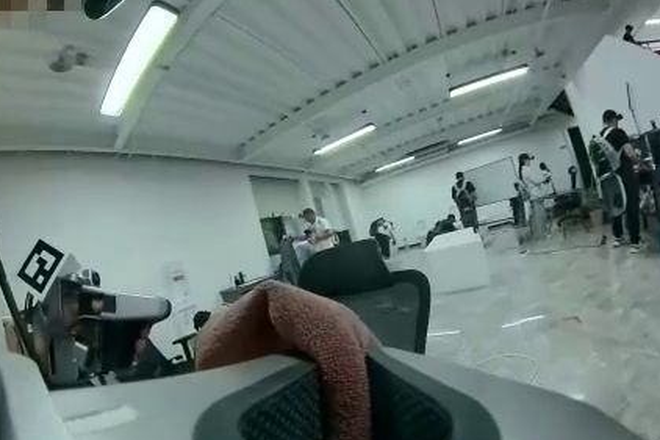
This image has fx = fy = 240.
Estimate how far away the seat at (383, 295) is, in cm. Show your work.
Real size: about 42.8 cm
Endpoints: (322, 252), (427, 326)
Size in the image = sqrt((427 - 322)^2 + (326 - 252)^2) = 128 px
Distance = focal length * real size / size in the image = 240 * 42.8 / 128 = 80.2 cm
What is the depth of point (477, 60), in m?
2.83
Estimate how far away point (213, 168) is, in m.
3.54
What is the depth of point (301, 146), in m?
4.50
